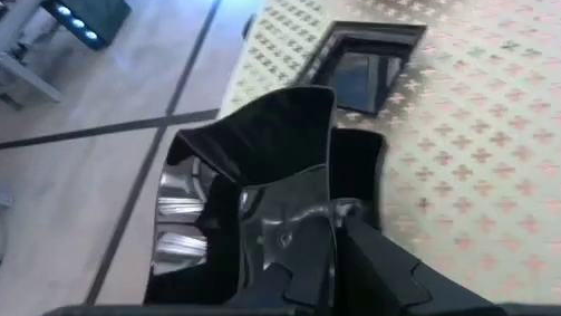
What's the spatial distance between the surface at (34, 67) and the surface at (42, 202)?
1.86 m
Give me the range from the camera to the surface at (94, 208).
1.84 m
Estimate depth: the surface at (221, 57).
2.07 m
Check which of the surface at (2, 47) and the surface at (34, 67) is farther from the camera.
the surface at (34, 67)
